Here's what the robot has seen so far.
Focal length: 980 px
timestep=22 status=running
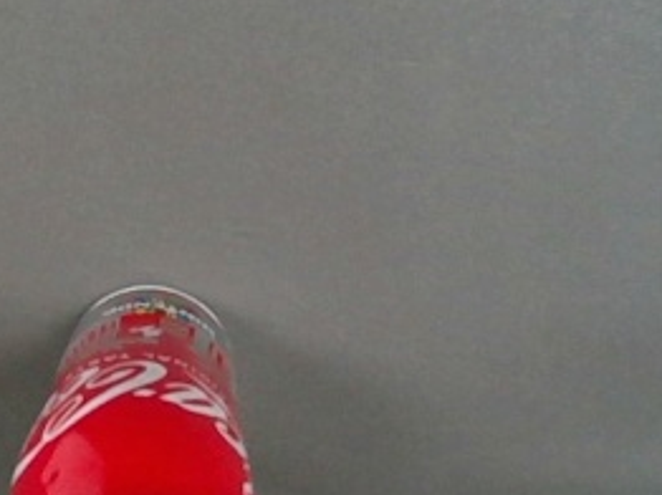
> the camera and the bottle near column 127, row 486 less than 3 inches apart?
no
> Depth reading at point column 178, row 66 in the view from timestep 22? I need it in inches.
11 inches
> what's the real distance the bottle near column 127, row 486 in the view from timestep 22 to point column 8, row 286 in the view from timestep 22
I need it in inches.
5 inches
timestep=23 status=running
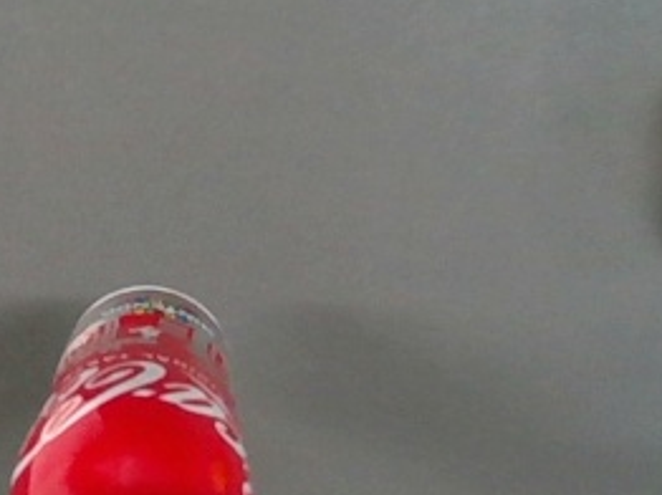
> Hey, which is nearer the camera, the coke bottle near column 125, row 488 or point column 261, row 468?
the coke bottle near column 125, row 488
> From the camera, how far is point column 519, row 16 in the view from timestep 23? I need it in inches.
16 inches
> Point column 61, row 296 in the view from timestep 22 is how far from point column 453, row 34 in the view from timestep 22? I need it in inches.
6 inches
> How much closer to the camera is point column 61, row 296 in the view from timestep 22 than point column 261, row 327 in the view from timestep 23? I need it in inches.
5 inches
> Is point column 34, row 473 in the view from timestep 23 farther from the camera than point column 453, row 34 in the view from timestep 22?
no
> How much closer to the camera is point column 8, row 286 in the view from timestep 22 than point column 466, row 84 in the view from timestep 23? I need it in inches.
5 inches
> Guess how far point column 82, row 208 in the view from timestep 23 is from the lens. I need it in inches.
16 inches
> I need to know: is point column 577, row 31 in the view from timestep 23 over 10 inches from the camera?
yes
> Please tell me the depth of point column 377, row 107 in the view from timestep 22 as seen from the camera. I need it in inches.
12 inches
